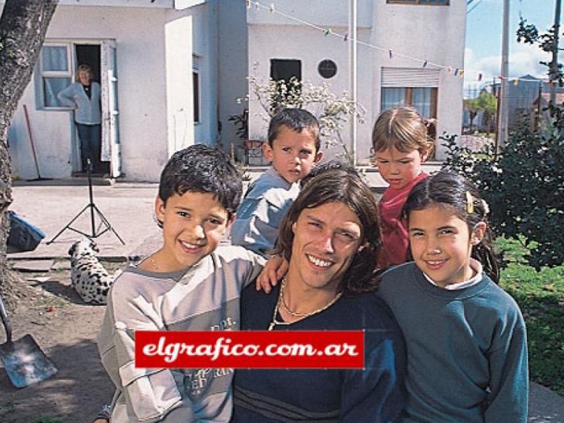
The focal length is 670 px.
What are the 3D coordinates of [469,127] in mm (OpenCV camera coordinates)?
(8258, -3708, 28811)

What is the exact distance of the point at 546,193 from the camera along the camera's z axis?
3.92 metres

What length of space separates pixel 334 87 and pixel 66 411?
521 inches

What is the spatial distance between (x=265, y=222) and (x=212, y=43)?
15.2 meters

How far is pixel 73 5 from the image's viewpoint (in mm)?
11936

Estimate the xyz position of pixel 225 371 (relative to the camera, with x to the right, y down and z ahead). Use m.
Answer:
(-0.16, 0.45, 1.89)

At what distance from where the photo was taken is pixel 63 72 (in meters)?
12.6

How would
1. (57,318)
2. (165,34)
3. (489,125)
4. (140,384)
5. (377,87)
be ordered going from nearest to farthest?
(140,384)
(57,318)
(165,34)
(377,87)
(489,125)

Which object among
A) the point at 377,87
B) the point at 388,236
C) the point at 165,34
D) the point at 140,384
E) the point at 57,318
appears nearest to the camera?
the point at 140,384

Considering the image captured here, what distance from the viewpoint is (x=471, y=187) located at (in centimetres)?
204

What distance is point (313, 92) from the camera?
14.3 meters

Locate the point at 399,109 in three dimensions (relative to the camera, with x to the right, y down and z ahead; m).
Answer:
(0.49, -0.42, 2.74)

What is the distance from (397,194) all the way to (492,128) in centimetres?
2703

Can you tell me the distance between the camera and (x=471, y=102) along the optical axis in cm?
4550

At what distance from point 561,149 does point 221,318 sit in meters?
2.82

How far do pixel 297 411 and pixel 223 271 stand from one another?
476 millimetres

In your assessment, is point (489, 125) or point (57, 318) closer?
point (57, 318)

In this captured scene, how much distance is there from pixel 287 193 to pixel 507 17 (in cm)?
1905

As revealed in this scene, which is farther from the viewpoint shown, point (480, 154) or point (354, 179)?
point (480, 154)

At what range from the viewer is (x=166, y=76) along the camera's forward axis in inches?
494

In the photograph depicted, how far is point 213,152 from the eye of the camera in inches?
83.3

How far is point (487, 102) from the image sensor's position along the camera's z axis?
146ft

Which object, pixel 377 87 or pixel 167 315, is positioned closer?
pixel 167 315
